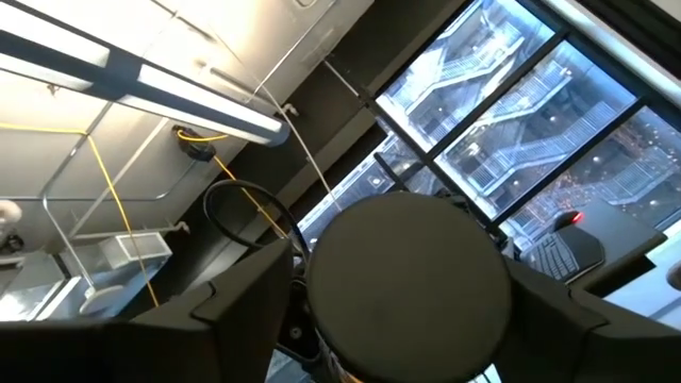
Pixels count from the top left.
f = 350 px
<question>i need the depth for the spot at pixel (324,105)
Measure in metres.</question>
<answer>approx. 3.01 metres</answer>
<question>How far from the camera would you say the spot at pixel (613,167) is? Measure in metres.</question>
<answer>approx. 2.76 metres</answer>
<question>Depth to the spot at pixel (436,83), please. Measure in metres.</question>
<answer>approx. 3.05 metres</answer>
